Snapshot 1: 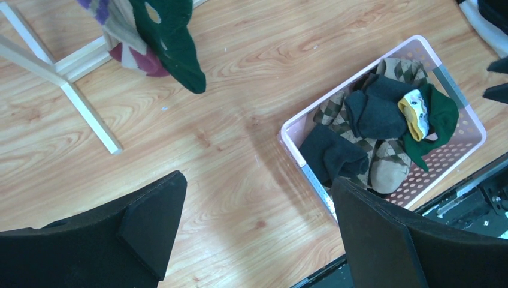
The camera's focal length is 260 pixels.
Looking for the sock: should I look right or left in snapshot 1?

right

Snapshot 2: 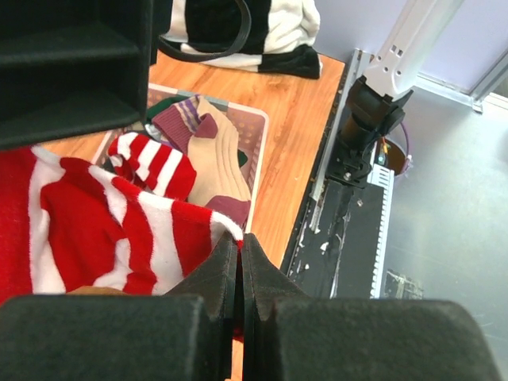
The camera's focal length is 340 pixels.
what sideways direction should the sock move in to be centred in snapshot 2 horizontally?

right

